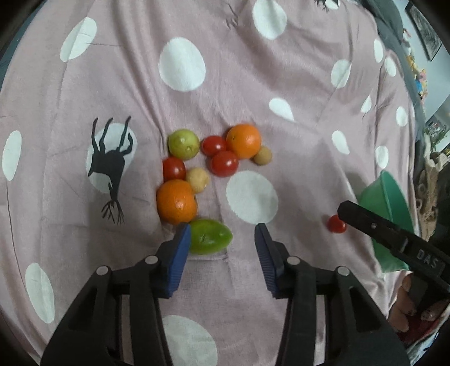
The orange at [242, 137] wider than 20 millimeters? Answer yes or no.
yes
For moving the orange at [242, 137] to the spotted cloth at [306, 70], state the direction in the image: up or down.
up
